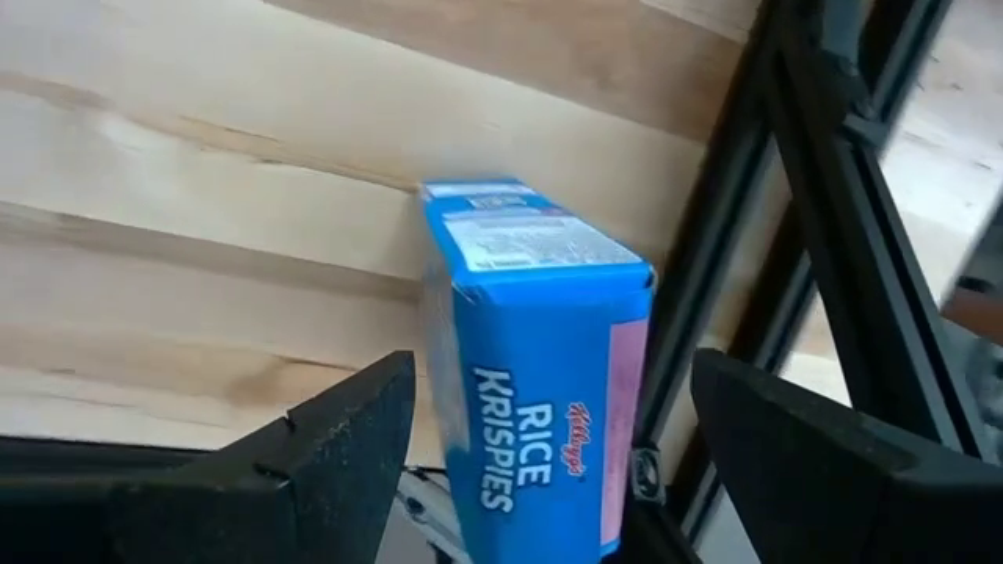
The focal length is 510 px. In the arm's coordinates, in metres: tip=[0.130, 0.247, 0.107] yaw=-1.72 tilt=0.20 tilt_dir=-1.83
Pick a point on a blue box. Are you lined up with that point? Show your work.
Blue box: pixel (538, 289)
Where the gripper would land: (561, 367)
Error right in the image ≈ -0.006 m
Error up in the image ≈ 0.020 m
Image right, in the arm's axes = (cos(yaw), sin(yaw)) = (cos(-1.72), sin(-1.72)) = (-0.149, -0.989)
Image up, in the arm's axes = (-sin(yaw), cos(yaw)) = (0.989, -0.149)
Move = error right × image right + error up × image up = -0.006 × (-0.149, -0.989) + 0.020 × (0.989, -0.149) = (0.021, 0.003) m
Target = tip + move = (0.130, 0.247) + (0.021, 0.003) = (0.151, 0.250) m
Distance to move = √(0.021² + 0.003²) = 0.021 m
Lined up (within 0.02 m)? 0.021 ≥ 0.02, so no
